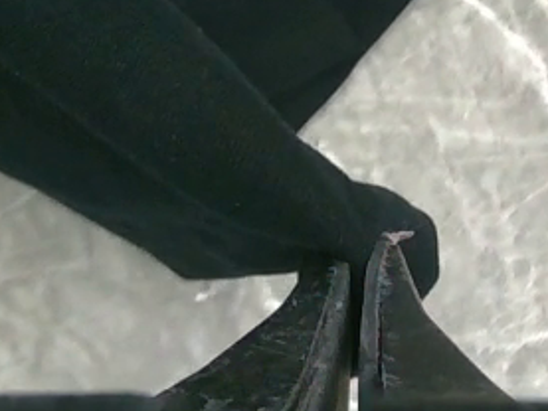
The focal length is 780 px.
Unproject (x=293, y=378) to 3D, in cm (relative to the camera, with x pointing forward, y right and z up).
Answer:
(8.5, 0.2, -1.9)

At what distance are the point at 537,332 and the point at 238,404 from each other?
0.37 metres

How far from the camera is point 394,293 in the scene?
11.4 cm

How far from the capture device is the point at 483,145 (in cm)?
39.2

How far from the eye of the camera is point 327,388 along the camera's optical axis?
82mm

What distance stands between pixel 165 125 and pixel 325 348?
0.166 ft

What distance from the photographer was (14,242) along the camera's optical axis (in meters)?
0.34

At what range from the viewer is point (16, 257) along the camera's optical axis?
342 mm

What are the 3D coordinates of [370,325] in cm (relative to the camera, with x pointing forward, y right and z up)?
(10.2, 1.3, -1.6)

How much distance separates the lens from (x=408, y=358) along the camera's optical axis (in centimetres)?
8.9

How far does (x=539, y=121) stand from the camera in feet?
1.31

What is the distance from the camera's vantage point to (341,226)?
134mm

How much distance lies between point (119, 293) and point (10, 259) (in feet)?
0.15

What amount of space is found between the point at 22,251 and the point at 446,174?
0.652 ft

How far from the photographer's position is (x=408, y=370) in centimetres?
8.5

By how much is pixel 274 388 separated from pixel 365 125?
0.984 feet

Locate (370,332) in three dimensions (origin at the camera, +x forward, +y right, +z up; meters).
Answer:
(0.099, 0.012, -0.016)

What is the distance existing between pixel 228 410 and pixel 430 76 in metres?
0.33
